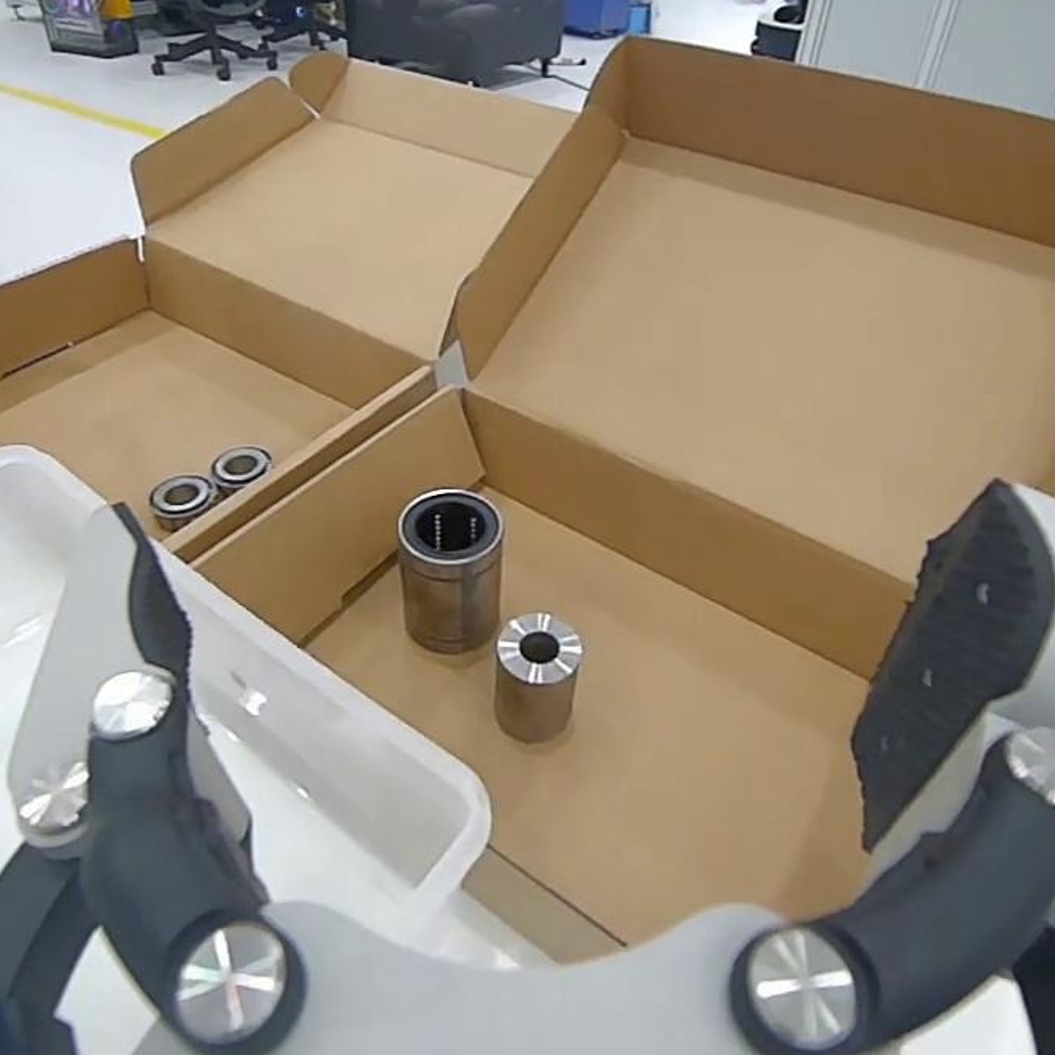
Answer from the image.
- What gripper opening do I need for the small steel bushing?
- 3.6 cm
- length the dark sleeve please
- 8.5 cm
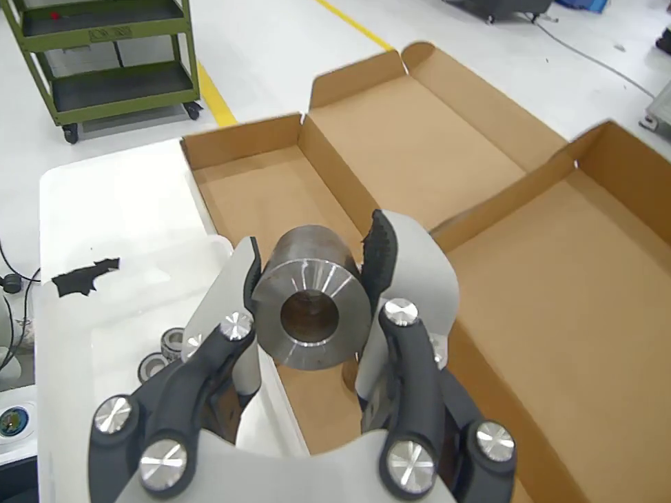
- What gripper opening do I need for the grey metal cylinder?
- 3.5 cm
- length the grey metal cylinder please
- 5.2 cm
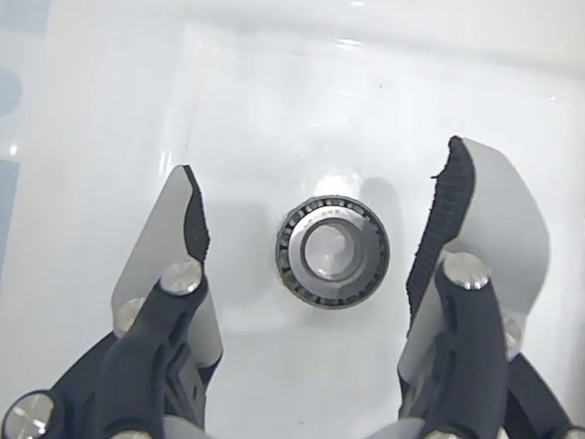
- What gripper opening do I need for the small steel bearing?
- 3.7 cm
